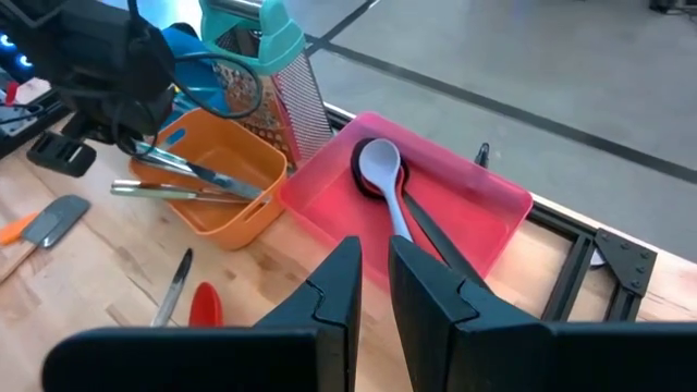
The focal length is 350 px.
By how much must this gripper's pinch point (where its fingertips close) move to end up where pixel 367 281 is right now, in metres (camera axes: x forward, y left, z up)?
(0.323, -0.014, -0.088)

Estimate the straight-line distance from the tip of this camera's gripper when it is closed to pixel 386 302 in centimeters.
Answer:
32.8

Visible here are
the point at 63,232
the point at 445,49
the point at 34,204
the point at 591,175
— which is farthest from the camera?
the point at 445,49

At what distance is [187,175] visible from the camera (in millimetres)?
487

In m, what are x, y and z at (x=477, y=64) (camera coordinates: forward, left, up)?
(1.942, -0.717, 0.712)

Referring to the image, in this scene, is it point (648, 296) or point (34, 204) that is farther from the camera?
point (34, 204)

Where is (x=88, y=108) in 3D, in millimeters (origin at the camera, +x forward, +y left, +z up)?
(352, 259, 86)

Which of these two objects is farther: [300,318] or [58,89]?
[58,89]

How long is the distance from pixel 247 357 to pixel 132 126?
15.55 inches

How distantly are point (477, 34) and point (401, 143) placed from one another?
1.965 meters

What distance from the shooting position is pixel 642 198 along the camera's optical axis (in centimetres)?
139.0

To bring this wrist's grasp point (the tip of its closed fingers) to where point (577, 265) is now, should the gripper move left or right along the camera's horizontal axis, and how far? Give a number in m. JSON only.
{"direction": "right", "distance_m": 0.254}

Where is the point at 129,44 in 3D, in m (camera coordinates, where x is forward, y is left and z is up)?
(0.285, 0.177, 0.122)

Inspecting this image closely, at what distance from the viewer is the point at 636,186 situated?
142.1 centimetres

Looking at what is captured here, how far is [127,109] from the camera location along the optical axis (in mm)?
336

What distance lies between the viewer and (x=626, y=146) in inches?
60.64

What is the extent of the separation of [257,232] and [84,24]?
0.282 metres

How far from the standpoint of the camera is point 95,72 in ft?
0.963

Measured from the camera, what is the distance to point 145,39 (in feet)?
0.971

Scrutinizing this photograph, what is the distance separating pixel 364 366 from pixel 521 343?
0.377 metres

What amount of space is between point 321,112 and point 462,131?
1320 millimetres

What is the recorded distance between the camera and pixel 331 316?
0.201 ft

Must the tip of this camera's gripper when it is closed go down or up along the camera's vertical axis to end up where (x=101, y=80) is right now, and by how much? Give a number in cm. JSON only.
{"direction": "up", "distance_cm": 11.9}

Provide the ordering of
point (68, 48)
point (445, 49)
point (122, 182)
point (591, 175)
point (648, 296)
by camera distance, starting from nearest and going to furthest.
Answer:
1. point (68, 48)
2. point (648, 296)
3. point (122, 182)
4. point (591, 175)
5. point (445, 49)

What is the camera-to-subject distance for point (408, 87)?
1882 mm

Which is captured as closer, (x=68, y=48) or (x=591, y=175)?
(x=68, y=48)

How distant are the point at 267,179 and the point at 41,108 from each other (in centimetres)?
49.7
